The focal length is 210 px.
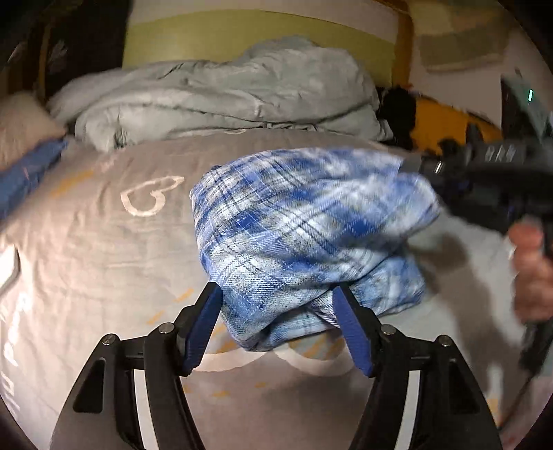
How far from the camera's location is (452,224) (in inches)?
10.77

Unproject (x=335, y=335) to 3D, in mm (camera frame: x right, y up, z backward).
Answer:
(48, -83, -150)

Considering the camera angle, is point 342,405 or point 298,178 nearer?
point 342,405

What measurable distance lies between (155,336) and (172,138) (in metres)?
0.61

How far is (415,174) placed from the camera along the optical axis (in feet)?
0.42

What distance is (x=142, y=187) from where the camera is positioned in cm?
33.1

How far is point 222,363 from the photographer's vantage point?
13.0cm

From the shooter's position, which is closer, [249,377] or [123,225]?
[249,377]

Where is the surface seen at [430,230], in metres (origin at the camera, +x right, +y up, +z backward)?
(0.238, 0.000, -0.262)

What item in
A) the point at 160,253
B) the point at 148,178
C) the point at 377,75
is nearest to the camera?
the point at 160,253

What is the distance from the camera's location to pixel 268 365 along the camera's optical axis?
0.13 metres

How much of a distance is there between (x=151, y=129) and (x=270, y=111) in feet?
1.17

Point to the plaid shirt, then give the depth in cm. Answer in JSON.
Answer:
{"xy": [304, 235], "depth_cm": 12.2}

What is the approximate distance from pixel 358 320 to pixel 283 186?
111mm

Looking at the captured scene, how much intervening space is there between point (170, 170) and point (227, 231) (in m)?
0.33

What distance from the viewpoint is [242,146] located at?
48.1 centimetres

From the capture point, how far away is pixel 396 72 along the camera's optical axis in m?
0.85

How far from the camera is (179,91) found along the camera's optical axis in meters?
0.47
